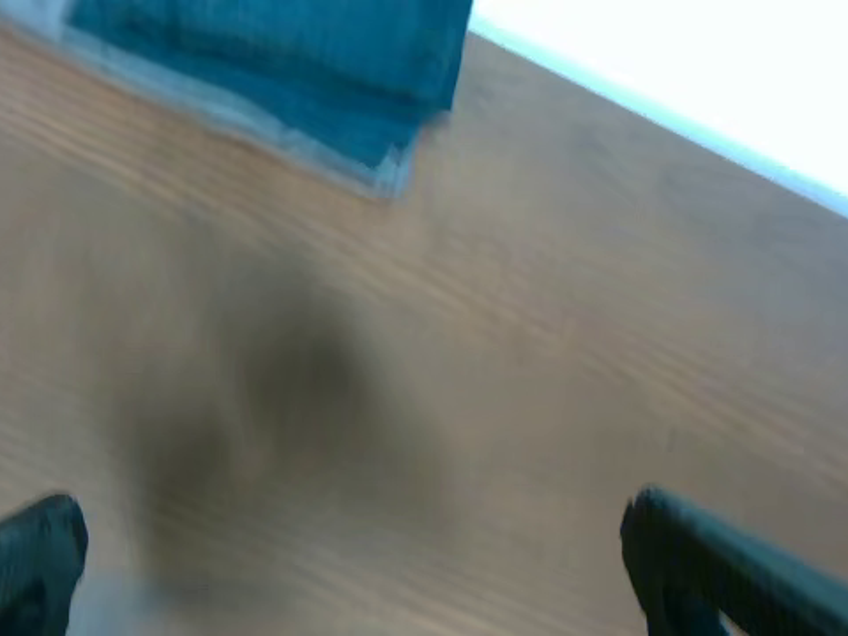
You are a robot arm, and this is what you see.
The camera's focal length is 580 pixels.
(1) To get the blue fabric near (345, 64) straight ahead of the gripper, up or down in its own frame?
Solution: up
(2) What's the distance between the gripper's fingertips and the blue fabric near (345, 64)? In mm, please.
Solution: approximately 360 millimetres
